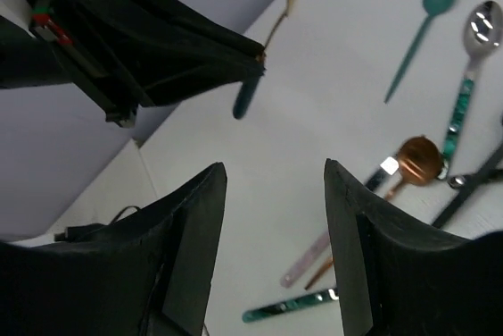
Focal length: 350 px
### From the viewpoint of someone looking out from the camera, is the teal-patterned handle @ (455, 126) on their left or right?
right

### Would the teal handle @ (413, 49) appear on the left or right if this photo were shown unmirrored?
right

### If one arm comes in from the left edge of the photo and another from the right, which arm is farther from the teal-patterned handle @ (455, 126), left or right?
left

